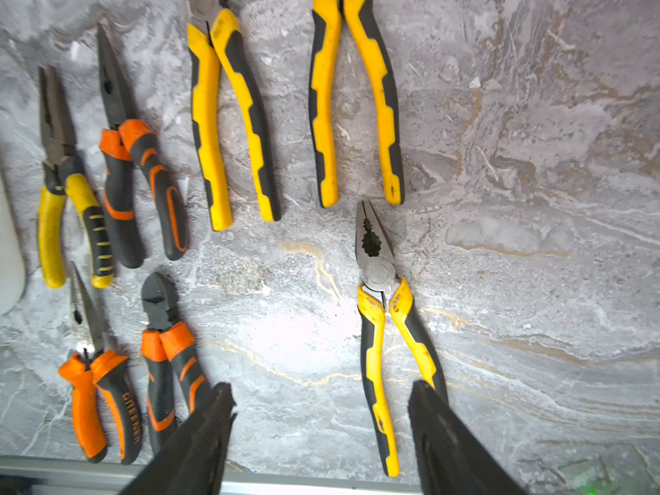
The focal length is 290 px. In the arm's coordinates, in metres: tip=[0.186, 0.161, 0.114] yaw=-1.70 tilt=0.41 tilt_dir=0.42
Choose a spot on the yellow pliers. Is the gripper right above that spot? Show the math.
Yellow pliers: pixel (333, 7)
Going straight down, the gripper lands at: (358, 304)
Error right in the picture: about -0.017 m
Error up in the picture: about 0.165 m
Picture right, in the arm's axes = (cos(yaw), sin(yaw)) = (cos(-1.70), sin(-1.70)) = (-0.129, -0.992)
Picture up, in the arm's axes = (-sin(yaw), cos(yaw)) = (0.992, -0.129)
Move = error right * picture right + error up * picture up = -0.017 * (-0.129, -0.992) + 0.165 * (0.992, -0.129) = (0.166, -0.004) m
Goal = tip + move = (0.186, 0.161) + (0.166, -0.004) = (0.352, 0.157) m
Length of the move = sqrt(0.166^2 + (-0.004)^2) = 0.166 m
Lined up (within 0.02 m)? 0.166 >= 0.02, so no
